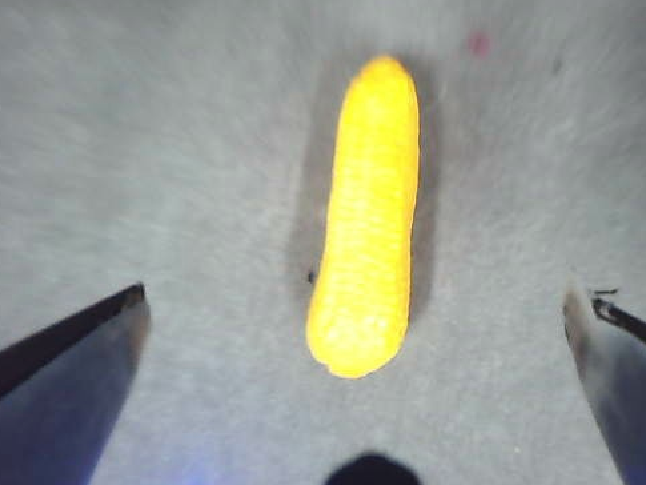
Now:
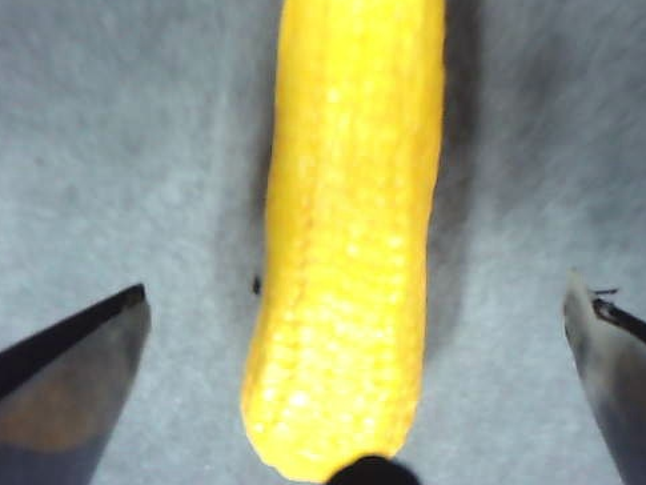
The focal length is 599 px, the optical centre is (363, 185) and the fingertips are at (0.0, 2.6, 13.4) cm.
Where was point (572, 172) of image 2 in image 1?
[488, 206]
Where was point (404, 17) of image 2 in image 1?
[399, 119]
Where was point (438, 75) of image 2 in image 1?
[417, 151]
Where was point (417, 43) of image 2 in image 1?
[405, 132]
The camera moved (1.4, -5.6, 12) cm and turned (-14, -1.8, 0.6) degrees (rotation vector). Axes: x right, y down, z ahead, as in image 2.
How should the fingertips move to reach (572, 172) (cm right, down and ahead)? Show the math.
In image 1: (488, 206)
Lens distortion: small
With the camera's turn undone = (488, 206) rotated by (14, 1.8, -0.6) degrees = (510, 56)
Disparity in y = 56 − 172 = -116 px
Pixels from centre = 56 − 185 = -129 px
Depth = (focal length × move down − pixels from centre × move ahead) ÷ disparity = (599 × (-5.6) − (-129) × 12) ÷ (-116) = (-3354.4 − (-1548)) ÷ (-116) = -1806.4 ÷ (-116) = 15.6 cm
Right of the camera = (x − centre x) × depth ÷ focal length = (572 − 363) × 15.6 ÷ 599 = 5.4 cm
Down from the camera = (y − centre y) × depth ÷ focal length = (172 − 185) × 15.6 ÷ 599 = -0.3 cm
Offset = (right, down, depth) − fingertips = (5.4, -0.3, 15.6) − (0.0, 2.6, 13.4) = (5.4, -2.9, 2.2) cm
Between the fingers? no
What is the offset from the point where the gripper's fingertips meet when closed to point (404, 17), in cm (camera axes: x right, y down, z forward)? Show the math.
In image 1: (399, 119)
Lens distortion: small
With the camera's turn undone = (399, 119) rotated by (14, 1.8, -0.6) degrees = (419, -37)
Disparity in y = -37 − 17 = -54 px
Pixels from centre = -37 − 185 = -222 px
Depth = (focal length × move down − pixels from centre × move ahead) ÷ disparity = (599 × (-5.6) − (-222) × 12) ÷ (-54) = (-3354.4 − (-2664)) ÷ (-54) = -690.4 ÷ (-54) = 12.8 cm
Right of the camera = (x − centre x) × depth ÷ focal length = (404 − 363) × 12.8 ÷ 599 = 0.9 cm
Down from the camera = (y − centre y) × depth ÷ focal length = (17 − 185) × 12.8 ÷ 599 = -3.6 cm
Offset = (right, down, depth) − fingertips = (0.9, -3.6, 12.8) − (0.0, 2.6, 13.4) = (0.9, -6.2, -0.6) cm
Between the fingers? no
